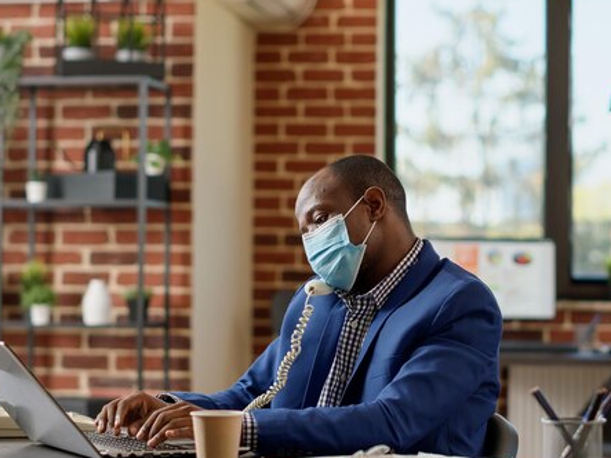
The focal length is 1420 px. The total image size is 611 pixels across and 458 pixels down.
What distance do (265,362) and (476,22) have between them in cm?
363

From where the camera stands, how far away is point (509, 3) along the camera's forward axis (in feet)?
20.4

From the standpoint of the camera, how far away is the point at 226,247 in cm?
572

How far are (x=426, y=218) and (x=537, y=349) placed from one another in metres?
0.95

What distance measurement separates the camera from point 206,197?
5.40 metres

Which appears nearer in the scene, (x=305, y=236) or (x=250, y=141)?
(x=305, y=236)

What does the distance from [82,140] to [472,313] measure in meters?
2.93

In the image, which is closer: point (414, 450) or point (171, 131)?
point (414, 450)

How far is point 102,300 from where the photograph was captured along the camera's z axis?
5052 mm

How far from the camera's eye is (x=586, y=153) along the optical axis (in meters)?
6.20

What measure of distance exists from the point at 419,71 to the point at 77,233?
1.86 metres

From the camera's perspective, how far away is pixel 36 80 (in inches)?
199

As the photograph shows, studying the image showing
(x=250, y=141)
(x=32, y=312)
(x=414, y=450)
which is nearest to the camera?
(x=414, y=450)

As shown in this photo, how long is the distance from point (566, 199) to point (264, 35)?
1.49m

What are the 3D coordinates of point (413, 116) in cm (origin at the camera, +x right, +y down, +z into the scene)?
(48, -50, 631)

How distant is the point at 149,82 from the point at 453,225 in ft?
6.06

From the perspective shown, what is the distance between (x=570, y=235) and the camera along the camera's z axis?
6.20 m

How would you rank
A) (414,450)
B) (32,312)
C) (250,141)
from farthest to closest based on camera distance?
1. (250,141)
2. (32,312)
3. (414,450)

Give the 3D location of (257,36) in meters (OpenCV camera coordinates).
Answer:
(-0.21, -0.83, 6.16)

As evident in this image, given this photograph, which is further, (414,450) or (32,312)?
(32,312)

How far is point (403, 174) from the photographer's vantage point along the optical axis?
249 inches

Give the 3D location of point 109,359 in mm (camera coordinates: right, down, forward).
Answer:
(-713, 475, 5204)

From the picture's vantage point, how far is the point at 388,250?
274 cm
